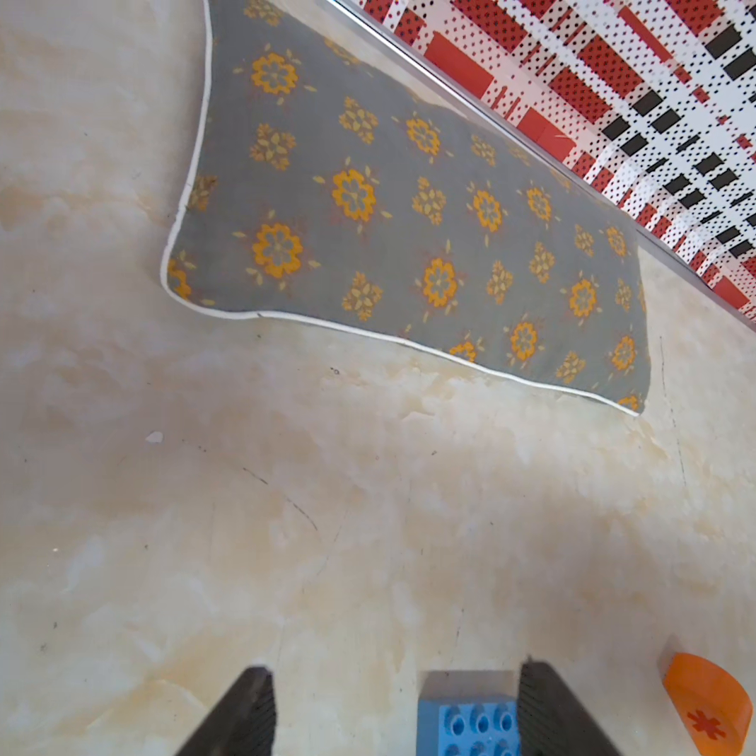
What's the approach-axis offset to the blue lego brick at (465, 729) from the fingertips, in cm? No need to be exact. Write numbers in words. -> eight centimetres
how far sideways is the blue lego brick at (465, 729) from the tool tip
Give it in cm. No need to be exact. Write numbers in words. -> right three centimetres
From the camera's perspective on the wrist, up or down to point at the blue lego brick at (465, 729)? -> down
